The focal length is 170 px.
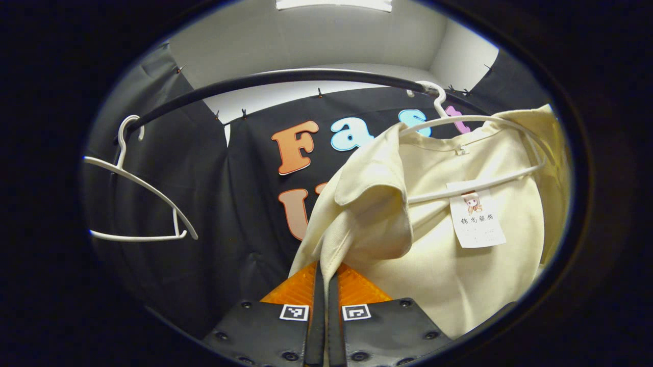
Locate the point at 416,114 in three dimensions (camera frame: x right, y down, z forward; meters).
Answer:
(0.535, -0.472, 0.770)

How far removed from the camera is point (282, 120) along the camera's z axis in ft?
3.014

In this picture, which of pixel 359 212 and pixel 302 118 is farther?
pixel 302 118

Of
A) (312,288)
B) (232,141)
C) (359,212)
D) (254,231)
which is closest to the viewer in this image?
(312,288)

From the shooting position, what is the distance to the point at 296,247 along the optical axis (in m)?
0.730

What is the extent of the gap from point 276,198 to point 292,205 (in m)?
0.097

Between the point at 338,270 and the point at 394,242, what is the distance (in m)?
0.053

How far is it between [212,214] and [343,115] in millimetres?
899

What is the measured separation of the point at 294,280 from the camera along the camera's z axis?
3.70 inches

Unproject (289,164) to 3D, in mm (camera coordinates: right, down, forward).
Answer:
(-185, -118, 802)

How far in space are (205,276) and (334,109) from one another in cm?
114.2

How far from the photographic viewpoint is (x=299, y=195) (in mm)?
755

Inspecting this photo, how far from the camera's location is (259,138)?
0.890 m

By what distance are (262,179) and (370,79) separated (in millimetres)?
781

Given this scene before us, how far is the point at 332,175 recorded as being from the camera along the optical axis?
75.8 cm

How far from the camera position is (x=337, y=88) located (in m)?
1.023

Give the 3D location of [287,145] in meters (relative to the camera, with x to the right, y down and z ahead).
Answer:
(-0.203, -0.244, 0.836)

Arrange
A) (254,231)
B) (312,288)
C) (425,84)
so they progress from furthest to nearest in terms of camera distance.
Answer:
(254,231)
(425,84)
(312,288)

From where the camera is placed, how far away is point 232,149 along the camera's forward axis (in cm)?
89.8

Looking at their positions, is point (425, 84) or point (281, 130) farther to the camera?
point (281, 130)

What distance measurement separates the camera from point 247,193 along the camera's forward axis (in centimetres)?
79.7

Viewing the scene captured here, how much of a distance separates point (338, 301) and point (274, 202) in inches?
29.79

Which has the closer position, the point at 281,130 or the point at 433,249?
the point at 433,249
